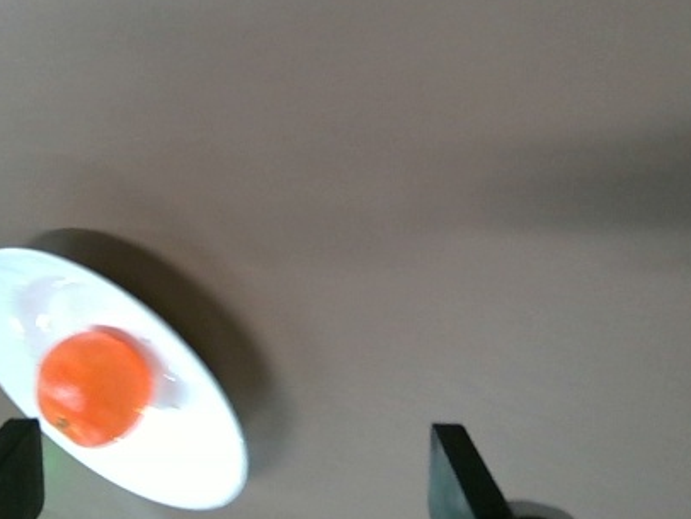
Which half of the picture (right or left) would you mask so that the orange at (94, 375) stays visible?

right

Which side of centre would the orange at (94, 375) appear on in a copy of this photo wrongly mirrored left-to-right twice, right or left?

left

